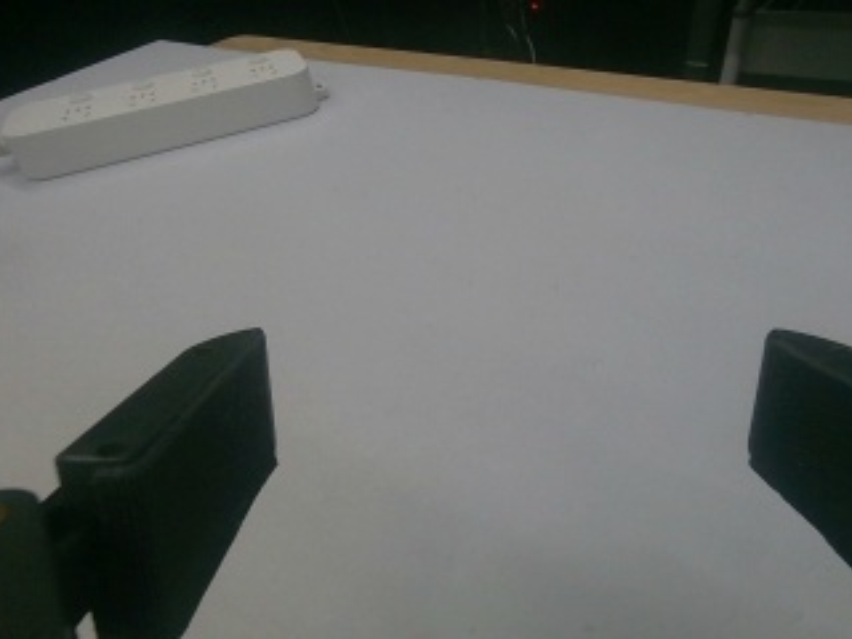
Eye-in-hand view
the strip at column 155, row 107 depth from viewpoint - 37.9 cm
